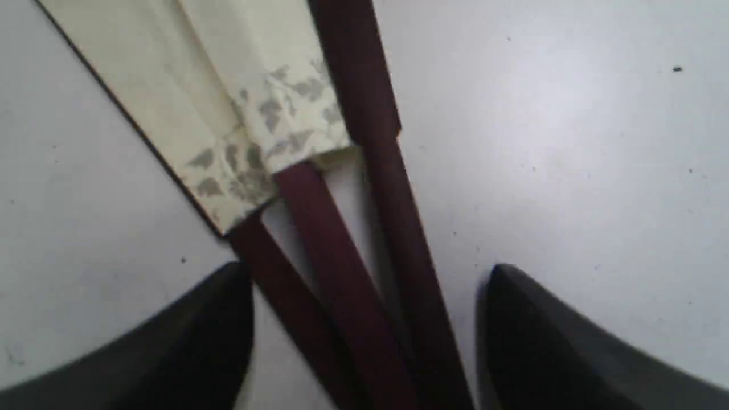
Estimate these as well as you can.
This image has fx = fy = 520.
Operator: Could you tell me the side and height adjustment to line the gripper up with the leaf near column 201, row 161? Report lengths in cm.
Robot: 4.8 cm left and 2.3 cm up, then it's aligned.
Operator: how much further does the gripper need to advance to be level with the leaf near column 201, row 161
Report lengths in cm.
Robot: 3.6 cm or so.
